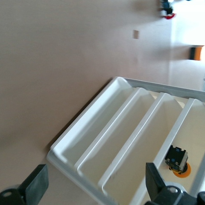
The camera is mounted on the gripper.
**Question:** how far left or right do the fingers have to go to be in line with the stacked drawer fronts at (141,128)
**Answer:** Right: 8.0 cm

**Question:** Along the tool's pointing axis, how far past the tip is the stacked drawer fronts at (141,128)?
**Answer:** 18.6 cm

